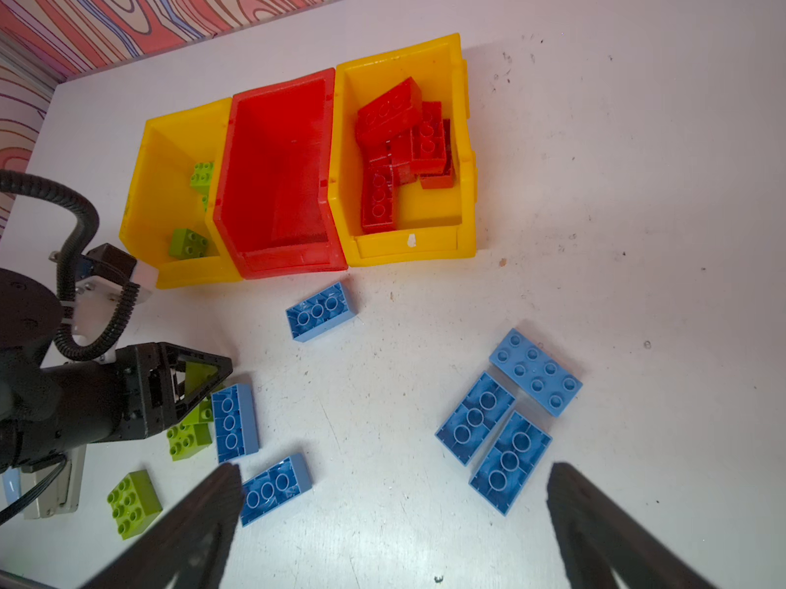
Which way, right or left in the camera's view, would the blue brick seen at <522, 361> move if kicked on the side turned away from the green brick seen at <132, 499>?
=> Left.
In image pixel coordinates, with x growing rightward, does the blue brick seen at <522, 361> have a smaller x value than the green brick seen at <132, 499>?
=> No.
Reading the picture as a north-up map, is the green brick seen at <132, 499> further south than the blue brick seen at <522, 361>?
=> Yes.
